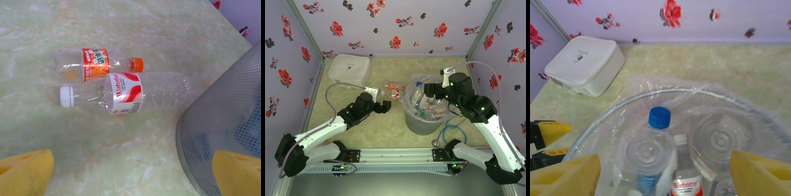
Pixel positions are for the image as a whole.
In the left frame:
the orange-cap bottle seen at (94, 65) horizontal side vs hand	left
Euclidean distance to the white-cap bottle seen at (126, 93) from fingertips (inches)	6
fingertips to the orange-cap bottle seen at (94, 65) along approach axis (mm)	184
